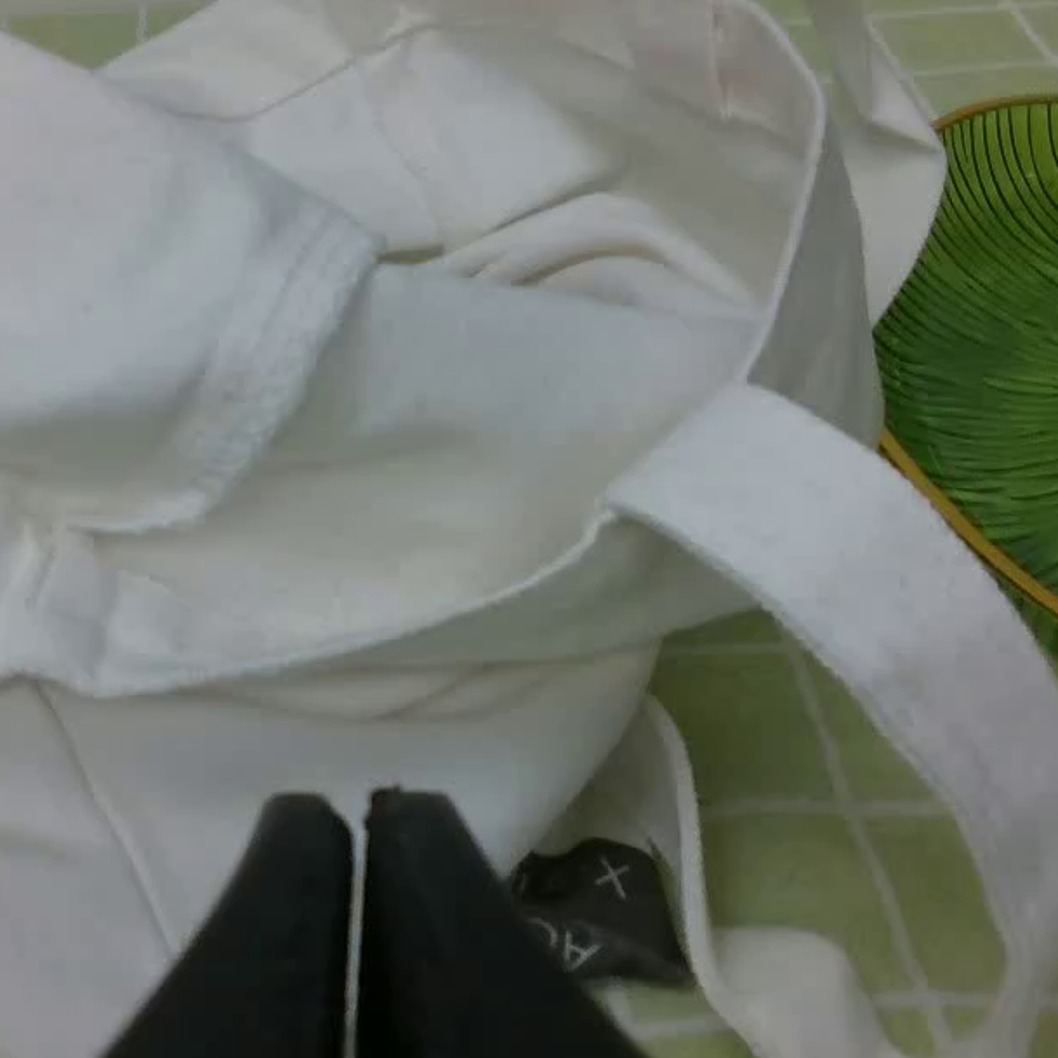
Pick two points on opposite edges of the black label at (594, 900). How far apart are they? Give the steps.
Physical size ≈ 2.3 cm
Endpoints: (578, 842), (616, 979)
Size in pixels = √((616 - 578)² + (979 - 842)²) = 142 px
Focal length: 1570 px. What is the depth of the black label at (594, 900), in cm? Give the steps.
Distance from the camera = focal length · physical size / size in pixels = 1570 · 2.3 / 142 = 25.4 cm
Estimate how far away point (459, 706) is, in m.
0.23
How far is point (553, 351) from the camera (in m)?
0.21
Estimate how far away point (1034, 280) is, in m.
0.38
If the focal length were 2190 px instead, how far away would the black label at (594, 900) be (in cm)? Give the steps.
Distance from the camera = focal length · physical size / size in pixels = 2190 · 2.3 / 142 = 35.5 cm
